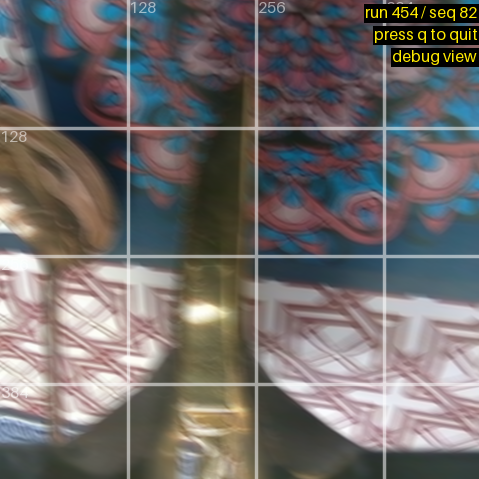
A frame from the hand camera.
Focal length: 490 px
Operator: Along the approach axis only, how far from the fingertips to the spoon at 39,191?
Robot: Roughly 6 mm.
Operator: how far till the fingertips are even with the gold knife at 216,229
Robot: Roughly 5 mm.
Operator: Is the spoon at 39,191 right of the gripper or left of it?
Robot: Left.
